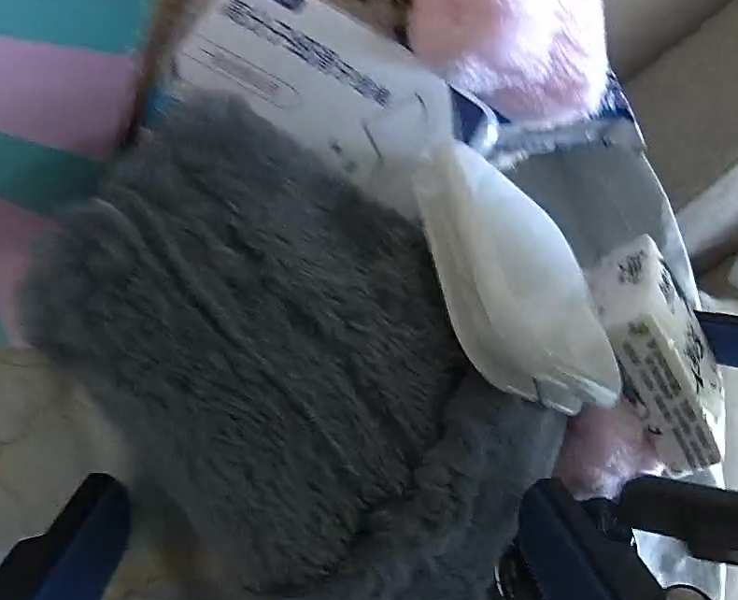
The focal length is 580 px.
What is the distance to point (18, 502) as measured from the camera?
0.345 feet

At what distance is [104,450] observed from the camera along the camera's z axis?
0.396 feet

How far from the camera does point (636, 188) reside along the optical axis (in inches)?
8.82

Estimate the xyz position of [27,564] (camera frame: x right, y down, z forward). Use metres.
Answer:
(-0.054, 0.041, 0.072)

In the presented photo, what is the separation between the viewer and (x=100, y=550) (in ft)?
0.298

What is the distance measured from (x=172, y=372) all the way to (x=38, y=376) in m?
0.048

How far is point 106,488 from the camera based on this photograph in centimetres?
9.9

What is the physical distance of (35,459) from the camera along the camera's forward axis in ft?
0.366

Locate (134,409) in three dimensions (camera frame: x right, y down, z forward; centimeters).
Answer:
(-4.3, 1.9, 9.7)

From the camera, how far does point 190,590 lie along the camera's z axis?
0.116 meters

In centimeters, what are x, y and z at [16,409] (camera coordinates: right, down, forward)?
(-8.2, 2.4, 11.3)

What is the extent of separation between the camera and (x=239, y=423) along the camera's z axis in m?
0.099

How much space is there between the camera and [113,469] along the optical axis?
120mm
